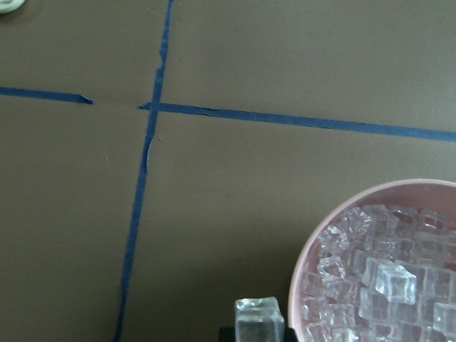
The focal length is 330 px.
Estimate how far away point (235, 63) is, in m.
0.376
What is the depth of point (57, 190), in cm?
37.5
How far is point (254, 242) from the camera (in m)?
0.347
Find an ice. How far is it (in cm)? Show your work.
Location: (260, 323)
Endpoints: (236, 319), (283, 319)
Apparent size = 283 − 236 = 47 px
Actual size ≈ 2.0 cm
Distance from the camera = focal length × actual size ÷ apparent size = 330 × 2.0 ÷ 47 = 14.0 cm
